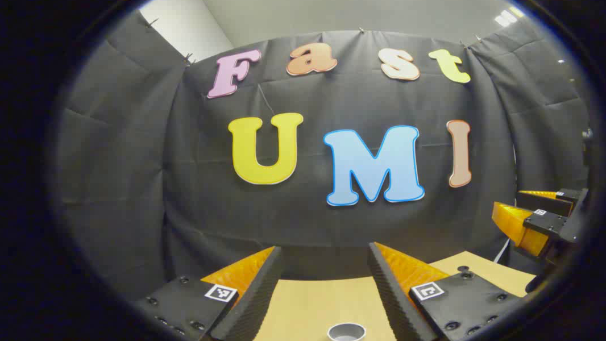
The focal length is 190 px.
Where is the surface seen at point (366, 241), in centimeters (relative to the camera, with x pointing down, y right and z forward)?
(34.7, 26.0, 68.8)

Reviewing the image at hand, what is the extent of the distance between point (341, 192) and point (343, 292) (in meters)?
0.481

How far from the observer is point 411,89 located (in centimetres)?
64.2

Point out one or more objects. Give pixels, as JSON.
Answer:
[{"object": "desktop", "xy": [303, 314]}, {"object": "cup", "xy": [347, 333]}]

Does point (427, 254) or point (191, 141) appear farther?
point (191, 141)

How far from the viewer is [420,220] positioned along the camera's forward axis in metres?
0.644

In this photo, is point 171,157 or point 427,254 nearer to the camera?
point 427,254

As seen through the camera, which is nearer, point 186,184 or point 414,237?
point 414,237

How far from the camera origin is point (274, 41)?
74.9 cm

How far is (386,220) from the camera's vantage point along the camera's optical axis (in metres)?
0.674

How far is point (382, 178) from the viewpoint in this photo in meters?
0.681

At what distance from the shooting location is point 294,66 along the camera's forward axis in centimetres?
73.2

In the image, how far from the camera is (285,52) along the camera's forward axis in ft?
2.431

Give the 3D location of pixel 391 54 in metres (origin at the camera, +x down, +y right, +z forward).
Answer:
(-0.661, 0.421, 0.655)

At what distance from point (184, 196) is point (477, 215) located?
155.6 centimetres

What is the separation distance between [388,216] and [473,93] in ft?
2.994

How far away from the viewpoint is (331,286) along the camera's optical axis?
0.621 m

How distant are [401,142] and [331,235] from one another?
528mm
